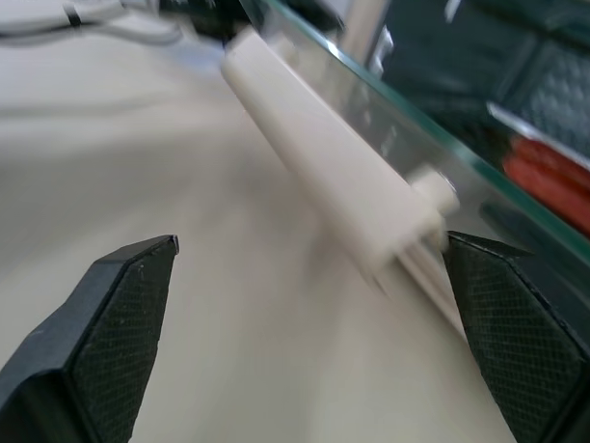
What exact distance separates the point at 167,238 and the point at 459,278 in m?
0.074

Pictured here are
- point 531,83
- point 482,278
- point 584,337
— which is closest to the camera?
point 584,337

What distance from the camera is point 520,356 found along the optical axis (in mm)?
68

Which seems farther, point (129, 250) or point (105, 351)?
point (129, 250)

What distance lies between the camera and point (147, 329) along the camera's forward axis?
0.079 m

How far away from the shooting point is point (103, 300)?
0.212 ft

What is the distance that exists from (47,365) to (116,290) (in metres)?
0.016

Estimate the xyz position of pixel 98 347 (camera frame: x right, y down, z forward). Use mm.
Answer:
(-32, 21, 61)

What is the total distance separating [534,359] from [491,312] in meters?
0.014

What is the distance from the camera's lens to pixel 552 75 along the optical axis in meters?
0.370

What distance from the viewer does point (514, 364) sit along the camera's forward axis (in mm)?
69

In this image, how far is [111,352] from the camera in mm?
65

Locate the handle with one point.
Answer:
(327, 160)

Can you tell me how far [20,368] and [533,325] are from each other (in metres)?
0.082

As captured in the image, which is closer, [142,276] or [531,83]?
[142,276]

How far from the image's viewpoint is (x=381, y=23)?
0.814 ft

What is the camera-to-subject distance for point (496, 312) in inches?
2.97

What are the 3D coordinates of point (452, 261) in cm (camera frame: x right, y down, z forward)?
(4.0, 1.0, 9.6)
